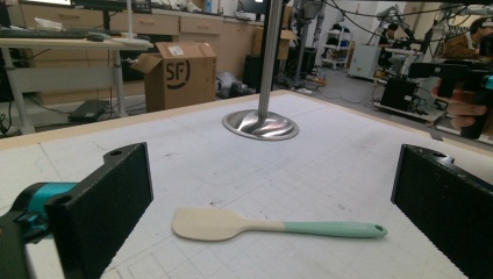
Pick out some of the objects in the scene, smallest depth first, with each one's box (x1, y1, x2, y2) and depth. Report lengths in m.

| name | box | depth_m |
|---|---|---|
| green and beige spatula | [172, 208, 387, 241] | 0.241 |
| white desk | [0, 93, 493, 279] | 0.386 |
| metal stand | [222, 0, 299, 141] | 0.482 |
| black keyboard | [0, 29, 86, 40] | 1.272 |
| black keyboard | [65, 28, 121, 36] | 1.535 |
| white desk | [0, 38, 152, 134] | 1.599 |
| brown cardboard box | [133, 42, 216, 112] | 1.905 |
| wooden drawer cabinet | [20, 5, 102, 28] | 1.928 |
| wooden drawer cabinet | [110, 13, 179, 36] | 2.424 |
| wooden drawer cabinet | [180, 17, 223, 34] | 2.778 |
| brown cardboard box | [252, 27, 295, 59] | 3.243 |
| wooden drawer cabinet | [217, 22, 256, 78] | 3.360 |
| metal stand | [292, 19, 312, 88] | 3.765 |

